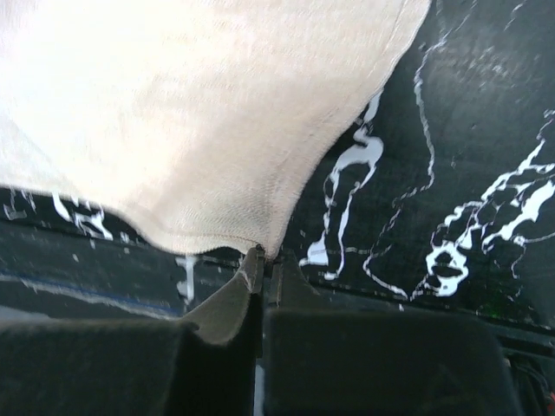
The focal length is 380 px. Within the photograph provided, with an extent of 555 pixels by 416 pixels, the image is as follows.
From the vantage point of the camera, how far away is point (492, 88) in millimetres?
153

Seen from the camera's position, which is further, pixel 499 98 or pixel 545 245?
pixel 545 245

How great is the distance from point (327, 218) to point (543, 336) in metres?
0.163

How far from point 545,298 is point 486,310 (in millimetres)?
33

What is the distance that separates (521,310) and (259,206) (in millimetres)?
175

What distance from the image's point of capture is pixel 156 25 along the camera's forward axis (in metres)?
0.168

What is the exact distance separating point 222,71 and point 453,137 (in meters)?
0.110

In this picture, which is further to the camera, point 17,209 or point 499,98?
point 17,209

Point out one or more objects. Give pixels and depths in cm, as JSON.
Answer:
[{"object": "marbled tabletop", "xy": [530, 129], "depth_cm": 15.9}]

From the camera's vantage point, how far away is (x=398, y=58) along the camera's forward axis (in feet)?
0.503

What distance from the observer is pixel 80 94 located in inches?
7.83

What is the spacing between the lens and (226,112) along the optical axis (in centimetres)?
18.4

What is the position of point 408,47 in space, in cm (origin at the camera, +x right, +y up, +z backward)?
(5.3, 6.5, -15.1)

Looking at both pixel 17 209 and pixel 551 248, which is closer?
pixel 551 248

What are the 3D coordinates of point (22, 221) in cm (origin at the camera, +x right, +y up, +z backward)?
(-18.8, -1.0, -28.3)

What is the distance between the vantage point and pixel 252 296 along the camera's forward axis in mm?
95

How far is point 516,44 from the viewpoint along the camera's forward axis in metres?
0.141

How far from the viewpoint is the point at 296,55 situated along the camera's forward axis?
159mm
